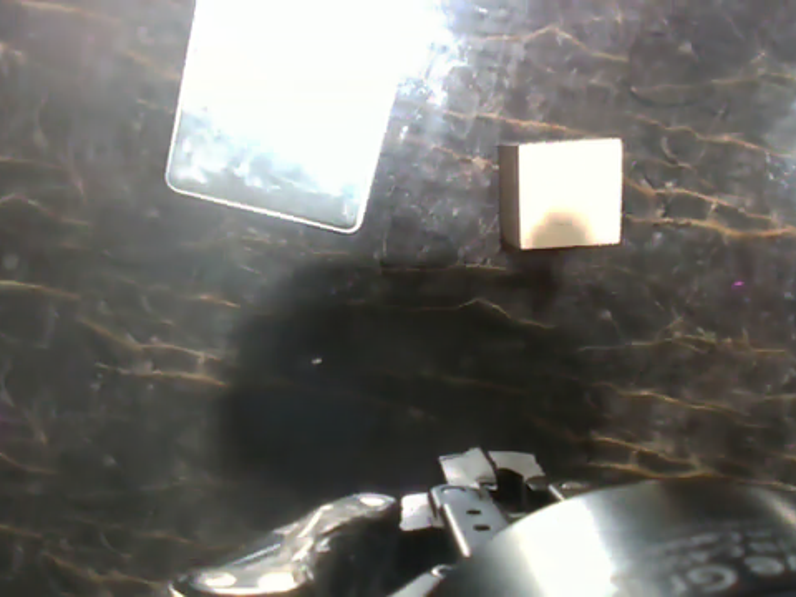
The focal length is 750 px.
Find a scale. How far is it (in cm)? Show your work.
Pixel: (289, 108)
Edges: (181, 80), (389, 119)
Size in the image = sqrt((389 - 181)**2 + (119 - 80)**2) = 212 px
Physical size ~ 11.1 cm
Depth = focal length * physical size / size in the image = 750 * 11.1 / 212 = 39.3 cm
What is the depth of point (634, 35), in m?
0.398
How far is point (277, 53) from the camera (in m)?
0.390
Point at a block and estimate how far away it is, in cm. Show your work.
Pixel: (559, 194)
Edges: (499, 194), (622, 194)
Size in the image = 622 - 499 = 123 px
Physical size ~ 6.1 cm
Depth = focal length * physical size / size in the image = 750 * 6.1 / 123 = 37.2 cm
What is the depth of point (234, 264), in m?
0.415
